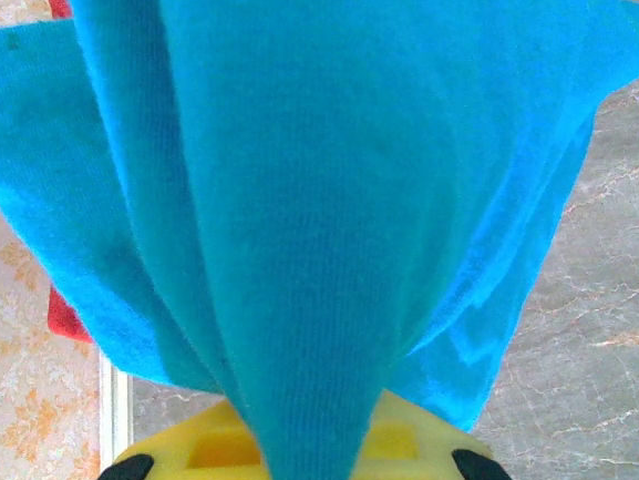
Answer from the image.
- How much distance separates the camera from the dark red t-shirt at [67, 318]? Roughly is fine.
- 28 cm, roughly.
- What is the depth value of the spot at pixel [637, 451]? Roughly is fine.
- Around 30 cm.
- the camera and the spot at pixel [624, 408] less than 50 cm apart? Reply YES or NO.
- YES.
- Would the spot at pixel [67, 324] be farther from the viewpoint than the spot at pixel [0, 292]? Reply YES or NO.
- NO.
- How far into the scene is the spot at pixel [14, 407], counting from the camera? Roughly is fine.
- I'd say 33 cm.
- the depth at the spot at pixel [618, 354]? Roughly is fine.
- Roughly 30 cm.
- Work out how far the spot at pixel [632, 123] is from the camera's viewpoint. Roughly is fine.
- 29 cm, roughly.
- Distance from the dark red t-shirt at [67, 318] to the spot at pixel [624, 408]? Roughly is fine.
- Roughly 37 cm in a straight line.
